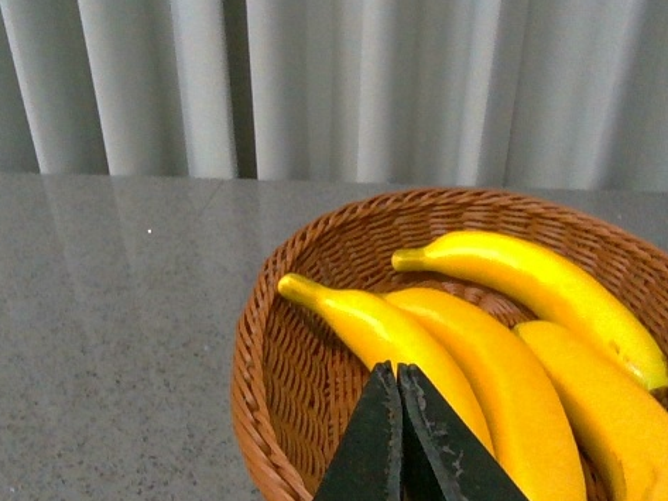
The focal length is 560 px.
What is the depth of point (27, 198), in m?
0.589
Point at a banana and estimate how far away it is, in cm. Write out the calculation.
Position in the image: (509, 264)
Endpoints: (434, 241), (658, 347)
Apparent size = √((658 - 434)² + (347 - 241)²) = 248 px
Actual size ≈ 16.1 cm
Depth = focal length · actual size / apparent size = 560 · 16.1 / 248 = 36.4 cm
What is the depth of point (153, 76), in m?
0.631
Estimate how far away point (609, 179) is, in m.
0.647
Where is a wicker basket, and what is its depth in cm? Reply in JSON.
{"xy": [298, 380], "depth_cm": 30.5}
